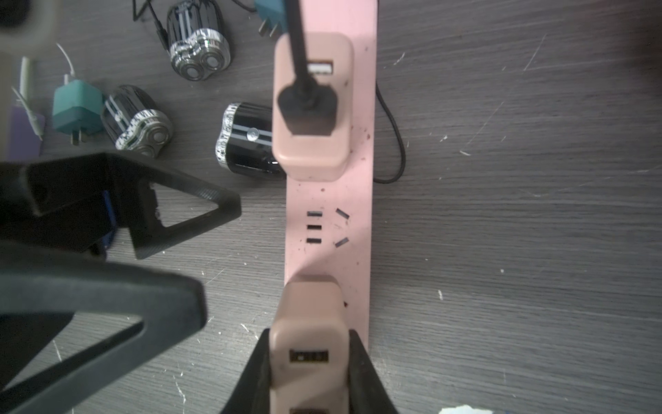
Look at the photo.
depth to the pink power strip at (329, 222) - 0.110 meters
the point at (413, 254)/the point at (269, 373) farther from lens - The point at (413, 254)
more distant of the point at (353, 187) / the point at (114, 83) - The point at (114, 83)
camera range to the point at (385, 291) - 0.175 meters
